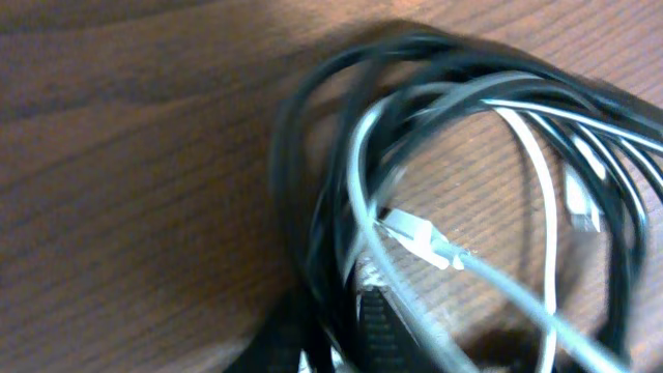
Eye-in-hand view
Not the pixel distance, the real one: how far is point x=450, y=238 from point x=18, y=77, in cm? Number only.
12.1
Not the pixel distance, the real one: how far is point x=493, y=198 from point x=634, y=214, in cm? Number only.
5.8
Not the pixel distance, the real one: how far is point x=47, y=289 from point x=454, y=109, in cm? Number only.
11.8
Compared with point x=570, y=339, is point x=47, y=289 farther from the camera? (yes/no)
no
How far is point x=493, y=198 from where the picture was taken, in cm? Number only.
11.1
Check if point x=634, y=214 is closer to camera than point x=454, y=109. (yes/no)
no
Measured from the camera, is point x=18, y=77 farther than point x=450, y=238? (yes/no)
no
